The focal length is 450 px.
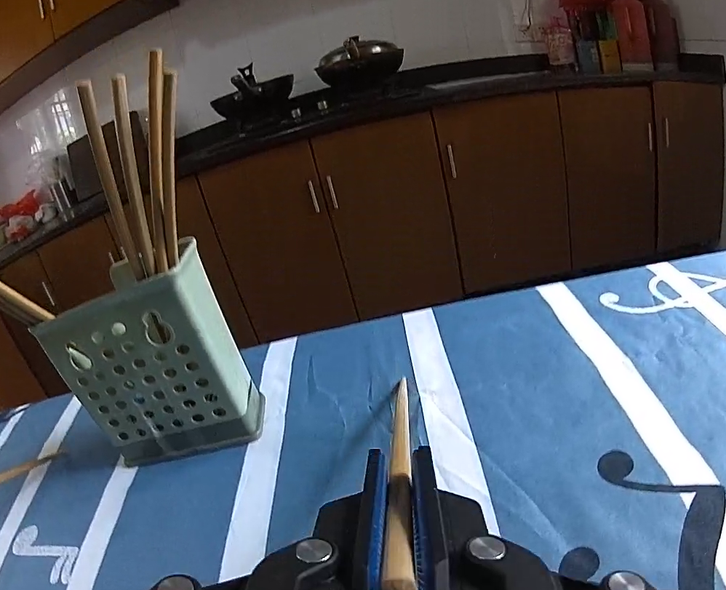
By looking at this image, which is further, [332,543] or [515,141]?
[515,141]

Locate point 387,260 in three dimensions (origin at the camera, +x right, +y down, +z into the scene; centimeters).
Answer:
(7.9, -11.5, 147.0)

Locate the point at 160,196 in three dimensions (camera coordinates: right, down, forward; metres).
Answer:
(-0.109, -0.055, 0.221)

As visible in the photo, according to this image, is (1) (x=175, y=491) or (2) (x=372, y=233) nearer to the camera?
(1) (x=175, y=491)

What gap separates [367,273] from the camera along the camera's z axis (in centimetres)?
148.9

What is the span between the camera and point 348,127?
1.27 m

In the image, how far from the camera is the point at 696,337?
28.3 centimetres

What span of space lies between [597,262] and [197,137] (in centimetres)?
167.2

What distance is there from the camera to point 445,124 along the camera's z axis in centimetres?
127.1

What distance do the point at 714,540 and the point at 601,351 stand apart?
175 mm

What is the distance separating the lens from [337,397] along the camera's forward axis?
329 millimetres

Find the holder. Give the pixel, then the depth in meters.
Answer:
(154, 372), 0.276 meters

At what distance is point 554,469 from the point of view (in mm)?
223

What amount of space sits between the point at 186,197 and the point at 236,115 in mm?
350

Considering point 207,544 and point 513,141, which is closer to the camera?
point 207,544

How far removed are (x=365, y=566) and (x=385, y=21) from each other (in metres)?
1.93

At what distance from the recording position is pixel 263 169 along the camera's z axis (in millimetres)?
1321

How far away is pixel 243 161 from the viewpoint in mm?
1306
